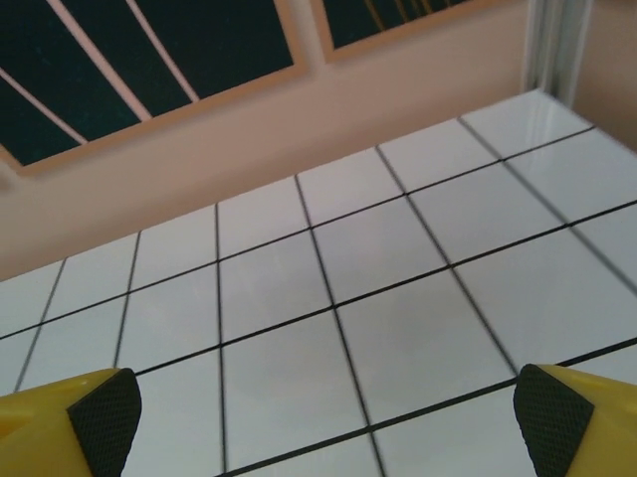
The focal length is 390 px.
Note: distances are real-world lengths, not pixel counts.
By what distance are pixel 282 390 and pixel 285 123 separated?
291mm

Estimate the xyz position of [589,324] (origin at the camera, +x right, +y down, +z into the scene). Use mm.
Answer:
(182, 55, 261)

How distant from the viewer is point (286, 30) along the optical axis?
1.258 ft

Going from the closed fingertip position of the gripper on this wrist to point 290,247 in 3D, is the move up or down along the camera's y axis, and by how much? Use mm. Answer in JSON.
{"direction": "up", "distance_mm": 29}

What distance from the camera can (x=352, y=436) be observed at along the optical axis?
25.3 centimetres

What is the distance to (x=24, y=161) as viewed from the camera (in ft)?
1.358

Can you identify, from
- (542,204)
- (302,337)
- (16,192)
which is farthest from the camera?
(16,192)

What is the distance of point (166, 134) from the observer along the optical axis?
42.7 centimetres

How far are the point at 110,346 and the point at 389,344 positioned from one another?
0.256 m

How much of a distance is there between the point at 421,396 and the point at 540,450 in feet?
0.608

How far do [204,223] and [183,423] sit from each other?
0.228 meters

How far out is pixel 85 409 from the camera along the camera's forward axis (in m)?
0.074

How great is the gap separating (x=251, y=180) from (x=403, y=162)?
0.602ft

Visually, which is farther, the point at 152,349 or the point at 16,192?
the point at 16,192

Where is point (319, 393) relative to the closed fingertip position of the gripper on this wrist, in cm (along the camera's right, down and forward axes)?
(-0.1, 7.2, 18.6)

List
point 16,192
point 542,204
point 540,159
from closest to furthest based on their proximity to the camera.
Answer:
point 542,204, point 540,159, point 16,192

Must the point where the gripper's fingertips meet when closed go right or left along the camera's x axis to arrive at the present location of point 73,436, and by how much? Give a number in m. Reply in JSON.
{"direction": "left", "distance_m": 0.047}

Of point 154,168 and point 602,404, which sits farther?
point 154,168

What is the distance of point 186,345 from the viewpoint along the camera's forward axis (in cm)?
33.9

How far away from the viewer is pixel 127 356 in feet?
1.142

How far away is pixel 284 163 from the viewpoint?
478 mm

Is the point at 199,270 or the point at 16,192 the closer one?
the point at 199,270

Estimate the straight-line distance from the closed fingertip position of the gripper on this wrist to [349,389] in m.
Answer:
0.195

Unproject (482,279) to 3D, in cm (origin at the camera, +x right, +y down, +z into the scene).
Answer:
(12.8, 2.9, 30.6)

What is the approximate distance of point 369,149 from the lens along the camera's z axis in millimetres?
465

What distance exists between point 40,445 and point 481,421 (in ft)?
0.788

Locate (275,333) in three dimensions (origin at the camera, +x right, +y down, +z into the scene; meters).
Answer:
(-0.035, 0.075, 0.324)
